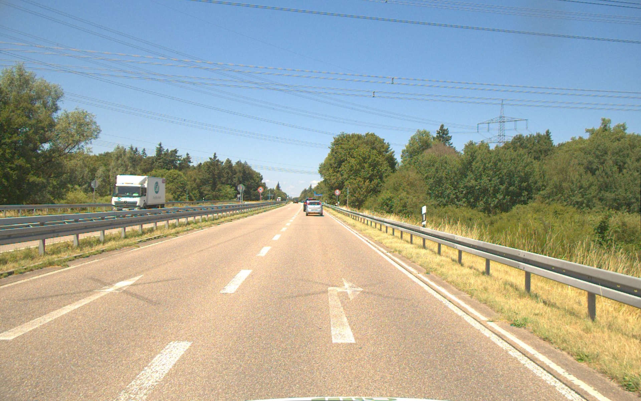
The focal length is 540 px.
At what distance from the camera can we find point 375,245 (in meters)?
19.0

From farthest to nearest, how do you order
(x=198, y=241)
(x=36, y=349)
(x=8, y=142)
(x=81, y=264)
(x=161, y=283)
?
(x=8, y=142) → (x=198, y=241) → (x=81, y=264) → (x=161, y=283) → (x=36, y=349)

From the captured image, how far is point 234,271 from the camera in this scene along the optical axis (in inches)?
456

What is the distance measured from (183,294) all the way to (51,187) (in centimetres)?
5686

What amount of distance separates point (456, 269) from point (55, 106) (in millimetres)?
63912

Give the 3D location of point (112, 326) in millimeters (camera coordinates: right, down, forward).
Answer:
(-2571, 1489, 6507)

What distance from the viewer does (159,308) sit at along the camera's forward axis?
7.69m

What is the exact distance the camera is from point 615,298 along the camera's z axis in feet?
20.3

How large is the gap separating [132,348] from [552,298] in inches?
249

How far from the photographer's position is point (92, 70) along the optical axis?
4338 centimetres

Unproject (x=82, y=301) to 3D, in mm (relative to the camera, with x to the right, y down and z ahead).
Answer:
(-3671, 1496, 8151)

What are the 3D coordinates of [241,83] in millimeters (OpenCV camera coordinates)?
(-7210, -9257, 45891)

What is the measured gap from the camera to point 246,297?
28.1ft

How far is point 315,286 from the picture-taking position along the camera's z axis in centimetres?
978

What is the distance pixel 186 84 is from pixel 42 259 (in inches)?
1352

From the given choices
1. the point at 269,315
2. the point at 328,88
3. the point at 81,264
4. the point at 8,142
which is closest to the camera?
the point at 269,315

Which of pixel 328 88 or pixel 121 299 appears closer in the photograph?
pixel 121 299

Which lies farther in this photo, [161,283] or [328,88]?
[328,88]

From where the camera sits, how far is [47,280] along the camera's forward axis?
1009cm

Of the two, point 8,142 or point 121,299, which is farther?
point 8,142

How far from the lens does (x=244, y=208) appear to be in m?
52.7

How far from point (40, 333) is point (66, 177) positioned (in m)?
59.6

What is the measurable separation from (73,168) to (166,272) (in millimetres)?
59419
